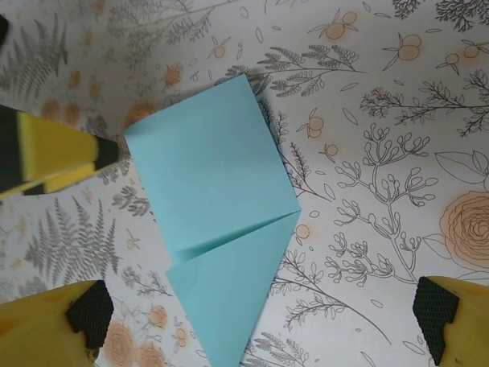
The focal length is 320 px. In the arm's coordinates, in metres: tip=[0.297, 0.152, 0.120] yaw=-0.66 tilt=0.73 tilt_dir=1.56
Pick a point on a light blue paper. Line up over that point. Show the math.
Light blue paper: at (226, 208)
Spot straight below the gripper: (347, 250)
Offset right in the image: about -0.081 m
Offset up in the image: about 0.027 m
Image right, in the arm's axes = (cos(yaw), sin(yaw)) = (cos(-0.66), sin(-0.66)) = (0.790, -0.613)
Image up, in the arm's axes = (-sin(yaw), cos(yaw)) = (0.613, 0.790)
Move = offset right * image right + offset up * image up = -0.081 * (0.790, -0.613) + 0.027 * (0.613, 0.790) = (-0.047, 0.071) m
Goal = tip + move = (0.297, 0.152) + (-0.047, 0.071) = (0.250, 0.223) m
Length of the move = sqrt((-0.047)^2 + 0.071^2) = 0.085 m
Lined up before the move (within 0.02 m)? 0.085 >= 0.02, so no
